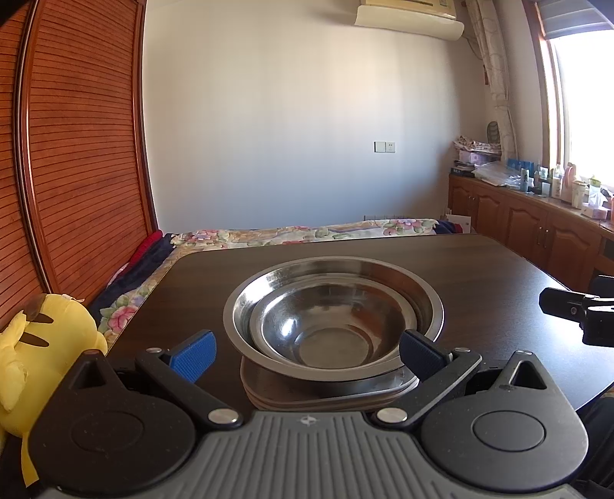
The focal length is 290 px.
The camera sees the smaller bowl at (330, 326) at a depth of 27 cm.
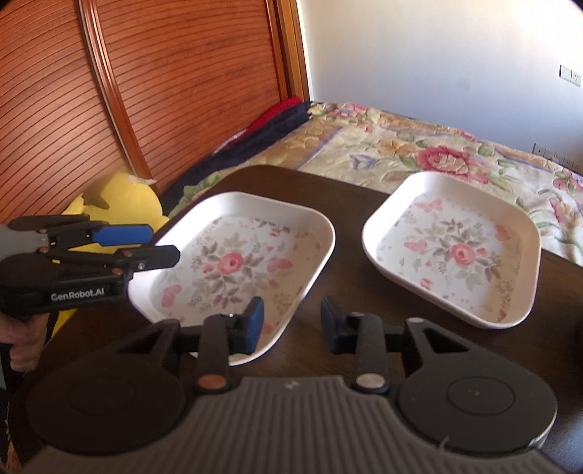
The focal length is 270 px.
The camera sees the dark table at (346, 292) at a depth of 19 cm.
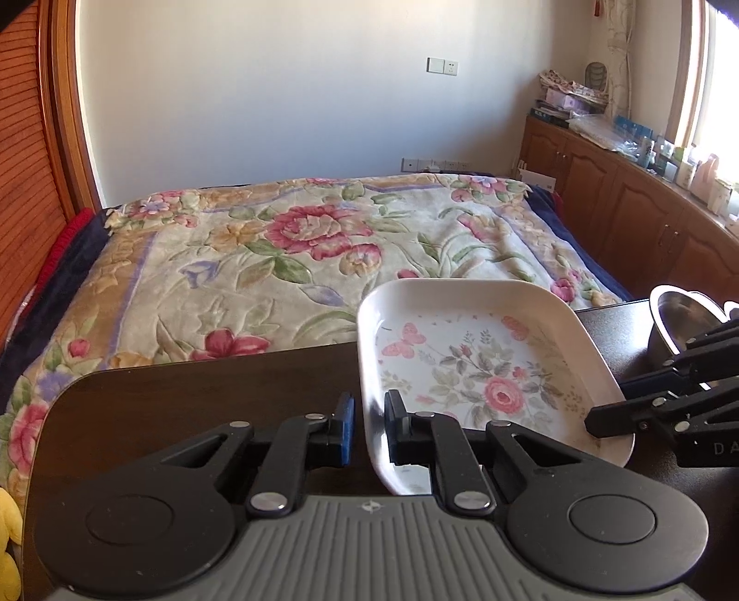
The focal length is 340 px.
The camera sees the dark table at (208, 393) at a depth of 17 cm.
